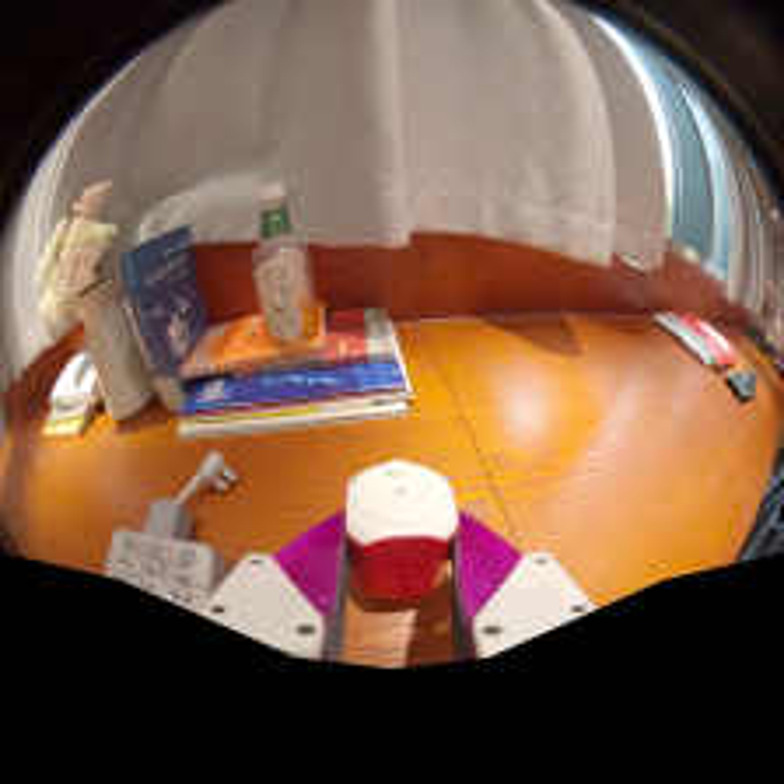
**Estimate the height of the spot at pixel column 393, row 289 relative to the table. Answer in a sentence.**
Its height is 64 mm.

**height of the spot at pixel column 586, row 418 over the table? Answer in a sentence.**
It's 0 mm up.

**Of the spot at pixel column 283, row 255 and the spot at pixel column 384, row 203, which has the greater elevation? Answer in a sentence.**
The spot at pixel column 384, row 203 is higher.

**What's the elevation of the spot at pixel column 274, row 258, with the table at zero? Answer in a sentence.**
It's 171 mm up.

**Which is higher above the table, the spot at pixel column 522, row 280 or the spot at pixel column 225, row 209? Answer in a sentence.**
It's the spot at pixel column 225, row 209.

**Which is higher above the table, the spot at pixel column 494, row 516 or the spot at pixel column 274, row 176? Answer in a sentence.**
It's the spot at pixel column 274, row 176.

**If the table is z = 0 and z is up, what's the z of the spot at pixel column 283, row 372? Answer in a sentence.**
Its height is 29 mm.

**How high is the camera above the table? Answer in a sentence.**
The camera is at 236 mm.

